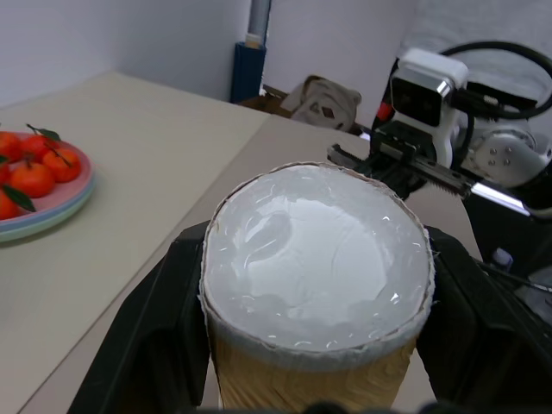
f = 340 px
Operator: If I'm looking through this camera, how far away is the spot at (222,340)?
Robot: 6.4 cm
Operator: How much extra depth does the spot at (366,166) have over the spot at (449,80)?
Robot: 4.5 cm
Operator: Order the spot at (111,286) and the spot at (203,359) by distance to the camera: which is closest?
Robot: the spot at (203,359)
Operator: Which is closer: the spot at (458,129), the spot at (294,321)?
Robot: the spot at (294,321)
